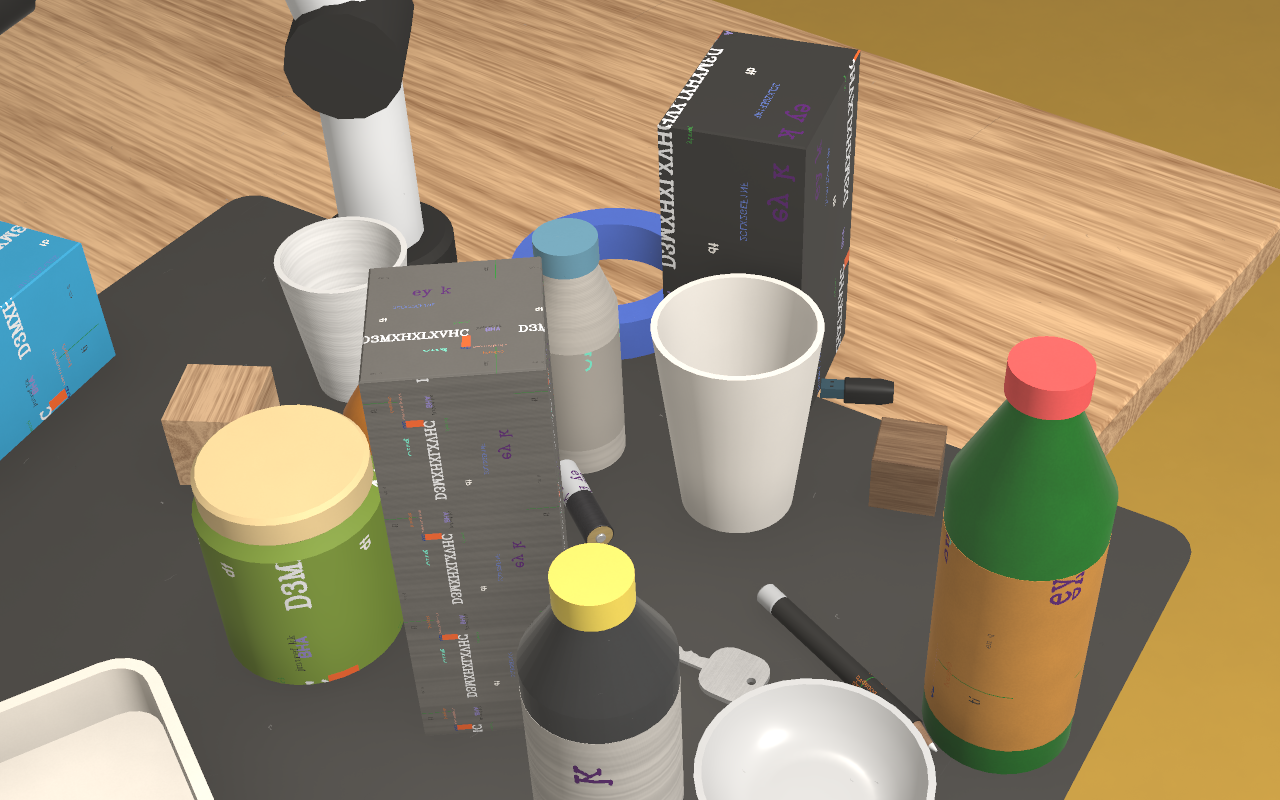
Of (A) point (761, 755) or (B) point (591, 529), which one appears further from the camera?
(B) point (591, 529)

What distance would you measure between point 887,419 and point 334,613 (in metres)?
0.28

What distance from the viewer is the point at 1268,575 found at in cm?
160.0

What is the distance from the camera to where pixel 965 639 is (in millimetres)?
634

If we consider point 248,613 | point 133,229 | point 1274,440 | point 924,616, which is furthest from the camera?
point 1274,440

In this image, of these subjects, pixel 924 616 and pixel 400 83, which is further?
pixel 400 83

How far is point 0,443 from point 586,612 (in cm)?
40.9

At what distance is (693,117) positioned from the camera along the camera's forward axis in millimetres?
741

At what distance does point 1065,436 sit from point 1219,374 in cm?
134.4

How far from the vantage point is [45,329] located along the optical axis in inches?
33.31

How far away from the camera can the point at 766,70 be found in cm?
77.1

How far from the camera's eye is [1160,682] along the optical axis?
59.27 inches

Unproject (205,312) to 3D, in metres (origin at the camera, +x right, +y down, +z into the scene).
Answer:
(-0.243, -0.049, 0.930)

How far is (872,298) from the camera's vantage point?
91.8cm

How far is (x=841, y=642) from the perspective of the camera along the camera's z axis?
72.9 centimetres

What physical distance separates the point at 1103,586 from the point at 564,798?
278 mm

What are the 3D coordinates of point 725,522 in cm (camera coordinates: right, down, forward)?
(4.0, 5.7, 77.8)
